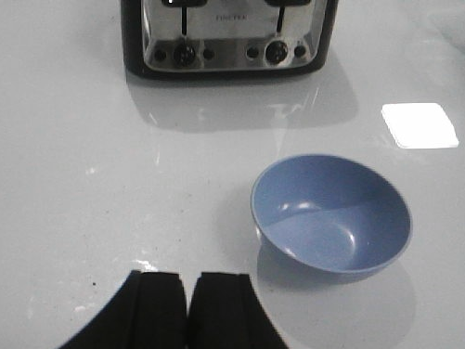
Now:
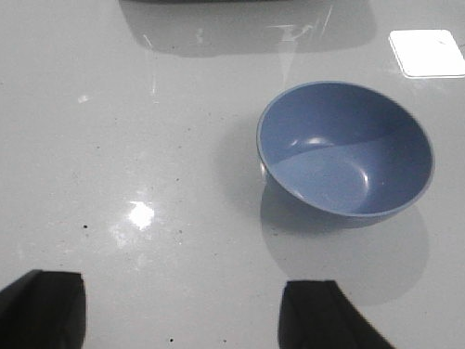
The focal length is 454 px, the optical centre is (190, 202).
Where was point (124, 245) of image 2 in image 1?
hidden
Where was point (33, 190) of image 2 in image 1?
[47, 251]
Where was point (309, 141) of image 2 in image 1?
[299, 206]
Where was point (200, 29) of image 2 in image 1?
[200, 108]
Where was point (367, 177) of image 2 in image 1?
[353, 238]
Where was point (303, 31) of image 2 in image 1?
[293, 109]
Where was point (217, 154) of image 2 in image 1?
[216, 217]
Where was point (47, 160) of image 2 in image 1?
[61, 223]
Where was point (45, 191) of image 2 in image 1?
[57, 252]
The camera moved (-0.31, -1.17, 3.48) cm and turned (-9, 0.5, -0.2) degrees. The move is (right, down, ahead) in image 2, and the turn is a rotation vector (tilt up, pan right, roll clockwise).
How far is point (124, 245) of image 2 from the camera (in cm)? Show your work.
Same point in image 1: hidden, so can't triangulate
Depth ≈ 36.3 cm
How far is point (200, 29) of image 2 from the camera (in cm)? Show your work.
Same point in image 1: (200, 108)
Lens distortion: small
Corrected for the turn = (200, 108) rotated by (9, -0.5, 0.2) degrees = (197, 31)
Disparity in x = 197 - 200 = -3 px, too small to triangulate
Depth ≈ 50.9 cm
